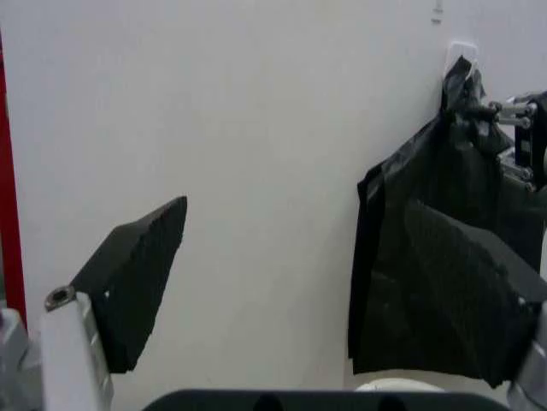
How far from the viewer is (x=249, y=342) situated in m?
0.550

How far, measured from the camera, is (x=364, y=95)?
1.574 feet

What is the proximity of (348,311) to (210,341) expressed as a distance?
273 millimetres

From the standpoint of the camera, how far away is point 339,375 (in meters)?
0.567

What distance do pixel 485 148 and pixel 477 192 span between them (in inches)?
2.19

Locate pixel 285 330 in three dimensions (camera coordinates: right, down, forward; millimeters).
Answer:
(27, 180, 547)

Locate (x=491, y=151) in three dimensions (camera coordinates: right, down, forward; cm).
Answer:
(35.2, -6.7, 44.6)

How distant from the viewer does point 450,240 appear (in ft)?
0.315

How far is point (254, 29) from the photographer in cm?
45.8

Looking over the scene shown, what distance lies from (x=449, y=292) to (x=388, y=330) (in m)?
0.466

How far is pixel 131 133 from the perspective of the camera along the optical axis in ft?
1.571

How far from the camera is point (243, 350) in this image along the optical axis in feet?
1.812

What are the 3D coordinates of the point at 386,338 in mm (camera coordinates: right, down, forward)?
(212, 182, 514)

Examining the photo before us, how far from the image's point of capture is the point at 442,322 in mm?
517

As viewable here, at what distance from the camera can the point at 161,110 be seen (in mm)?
474

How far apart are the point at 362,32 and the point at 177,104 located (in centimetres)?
32.5

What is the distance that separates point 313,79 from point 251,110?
0.112 metres

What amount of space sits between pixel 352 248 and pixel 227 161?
260 millimetres
